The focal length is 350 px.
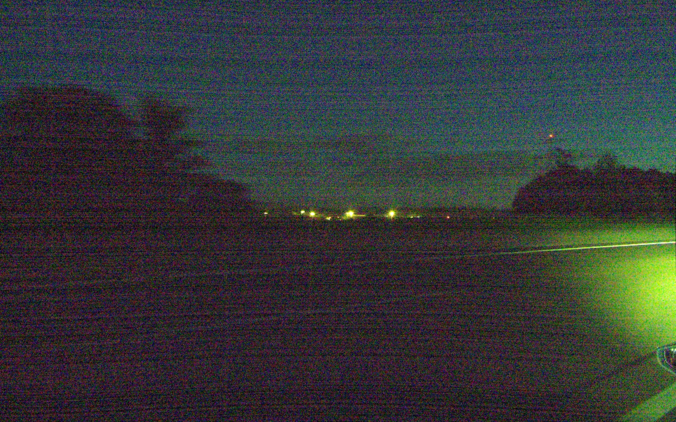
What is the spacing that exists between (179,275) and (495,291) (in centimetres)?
661

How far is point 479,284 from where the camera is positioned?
7348 mm

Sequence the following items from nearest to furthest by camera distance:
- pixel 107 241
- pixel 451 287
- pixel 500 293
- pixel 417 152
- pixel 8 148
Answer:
pixel 500 293 < pixel 451 287 < pixel 107 241 < pixel 417 152 < pixel 8 148

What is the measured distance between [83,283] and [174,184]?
46.6 m

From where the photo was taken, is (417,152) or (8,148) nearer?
(417,152)

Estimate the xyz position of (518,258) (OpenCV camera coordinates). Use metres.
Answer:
(6.02, 1.47, 11.76)

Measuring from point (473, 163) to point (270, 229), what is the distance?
40256 mm

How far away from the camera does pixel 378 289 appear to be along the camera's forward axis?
6.81 m

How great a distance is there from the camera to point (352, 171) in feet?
117

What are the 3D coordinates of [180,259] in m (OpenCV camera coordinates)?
(-3.95, 1.09, 8.52)

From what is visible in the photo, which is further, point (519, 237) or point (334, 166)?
point (334, 166)

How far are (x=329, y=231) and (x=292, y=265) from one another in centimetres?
197

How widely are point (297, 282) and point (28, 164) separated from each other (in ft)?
189

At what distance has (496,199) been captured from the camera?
1876 inches

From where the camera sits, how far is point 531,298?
20.7 feet

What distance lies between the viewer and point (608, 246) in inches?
678

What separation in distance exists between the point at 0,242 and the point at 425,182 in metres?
37.7

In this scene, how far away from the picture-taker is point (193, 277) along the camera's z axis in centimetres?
740

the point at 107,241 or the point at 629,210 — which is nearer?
the point at 107,241

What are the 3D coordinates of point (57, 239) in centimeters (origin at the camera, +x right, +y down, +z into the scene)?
(-605, 53, 740)

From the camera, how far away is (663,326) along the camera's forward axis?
4.85m

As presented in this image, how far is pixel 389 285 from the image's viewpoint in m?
7.09

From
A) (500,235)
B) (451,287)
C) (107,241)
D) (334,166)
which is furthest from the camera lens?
(334,166)
